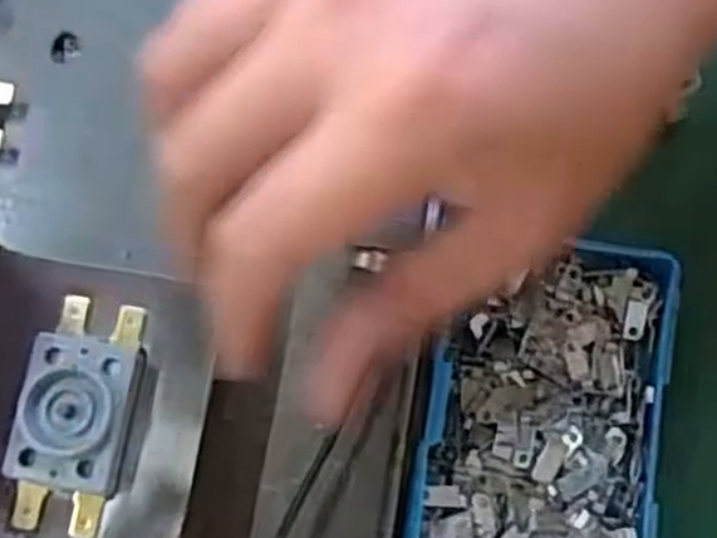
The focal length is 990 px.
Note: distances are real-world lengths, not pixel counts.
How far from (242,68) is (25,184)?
0.13 meters

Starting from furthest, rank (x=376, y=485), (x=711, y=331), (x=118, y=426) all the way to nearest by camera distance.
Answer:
(x=711, y=331) > (x=376, y=485) > (x=118, y=426)

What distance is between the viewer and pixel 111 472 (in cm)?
25.0

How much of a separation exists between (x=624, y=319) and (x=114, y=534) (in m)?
0.16

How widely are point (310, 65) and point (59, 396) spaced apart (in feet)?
0.38

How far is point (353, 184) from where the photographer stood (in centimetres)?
18.3

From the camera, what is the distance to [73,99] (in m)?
0.31

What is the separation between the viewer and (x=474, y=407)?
12.06 inches

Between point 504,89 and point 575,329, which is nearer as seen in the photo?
point 504,89

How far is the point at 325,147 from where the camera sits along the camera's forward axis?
183 millimetres

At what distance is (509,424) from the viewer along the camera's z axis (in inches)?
12.04

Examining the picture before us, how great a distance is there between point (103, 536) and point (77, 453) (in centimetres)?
2.3

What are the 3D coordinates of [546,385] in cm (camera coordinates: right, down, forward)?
(5.8, 3.6, 30.7)

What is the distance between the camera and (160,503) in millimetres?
254

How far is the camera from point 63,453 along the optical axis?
247mm

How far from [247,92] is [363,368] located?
0.202 ft

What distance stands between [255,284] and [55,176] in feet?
0.43

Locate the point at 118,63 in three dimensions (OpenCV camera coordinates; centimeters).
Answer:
(-7.6, -6.5, 31.2)

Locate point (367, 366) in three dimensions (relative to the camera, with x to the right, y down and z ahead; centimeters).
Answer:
(0.2, 2.0, 20.8)

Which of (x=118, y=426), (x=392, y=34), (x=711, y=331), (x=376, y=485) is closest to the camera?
(x=392, y=34)

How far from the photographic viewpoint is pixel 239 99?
19.5cm

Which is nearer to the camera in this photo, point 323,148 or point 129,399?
point 323,148

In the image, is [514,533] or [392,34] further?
[514,533]
